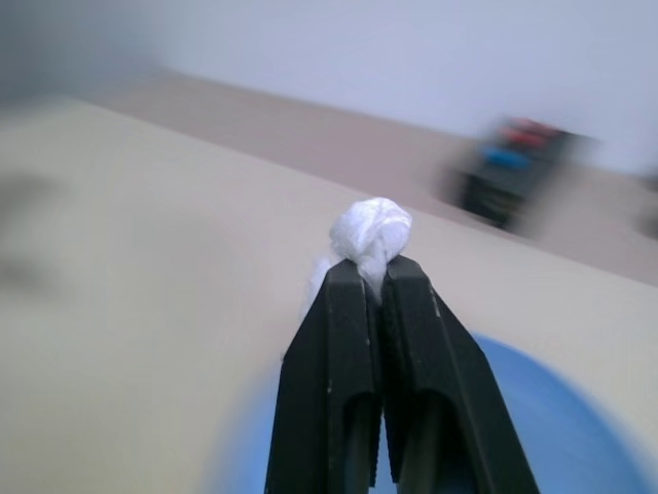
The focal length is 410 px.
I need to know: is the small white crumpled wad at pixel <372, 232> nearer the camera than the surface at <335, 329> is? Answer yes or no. No
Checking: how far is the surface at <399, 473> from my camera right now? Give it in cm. 6.8 cm
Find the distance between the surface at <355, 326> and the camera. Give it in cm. 6.6 cm
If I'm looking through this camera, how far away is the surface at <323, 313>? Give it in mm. 72 mm
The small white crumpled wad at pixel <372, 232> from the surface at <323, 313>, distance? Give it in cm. 2.7 cm
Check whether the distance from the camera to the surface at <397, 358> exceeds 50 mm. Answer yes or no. Yes
